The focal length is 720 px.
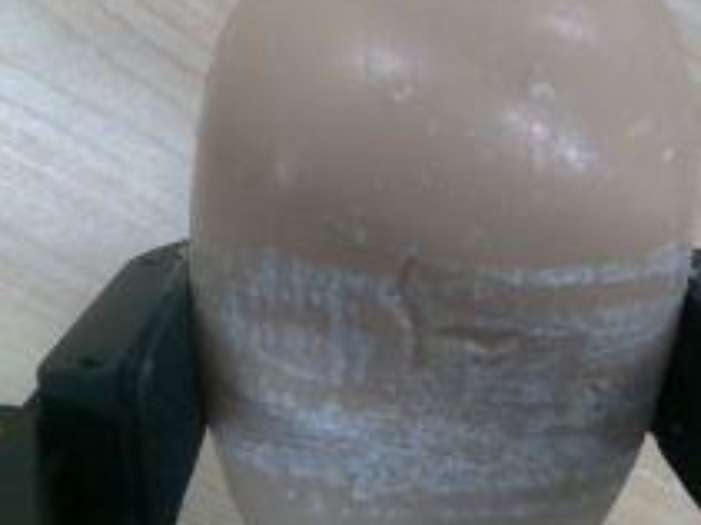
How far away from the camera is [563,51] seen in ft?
0.215

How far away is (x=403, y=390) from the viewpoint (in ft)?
0.249

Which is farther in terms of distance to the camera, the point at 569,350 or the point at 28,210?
the point at 28,210

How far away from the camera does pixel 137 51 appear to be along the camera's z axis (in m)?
0.122

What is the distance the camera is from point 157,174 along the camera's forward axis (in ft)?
0.434

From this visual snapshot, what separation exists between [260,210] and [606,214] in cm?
3.4

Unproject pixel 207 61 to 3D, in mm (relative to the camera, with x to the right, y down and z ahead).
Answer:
(-24, -34, 122)

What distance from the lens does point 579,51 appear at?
2.59 inches

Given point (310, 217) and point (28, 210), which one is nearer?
point (310, 217)

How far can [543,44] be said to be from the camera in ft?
0.214

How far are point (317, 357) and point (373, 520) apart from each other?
0.021 meters

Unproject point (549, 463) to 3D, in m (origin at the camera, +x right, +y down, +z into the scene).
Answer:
(0.022, 0.022, 0.080)

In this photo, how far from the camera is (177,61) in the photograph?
123mm

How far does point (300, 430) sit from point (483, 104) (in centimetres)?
4.0

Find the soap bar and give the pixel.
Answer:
(436, 250)

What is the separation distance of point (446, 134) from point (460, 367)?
24 mm

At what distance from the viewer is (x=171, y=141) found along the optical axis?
0.424 feet
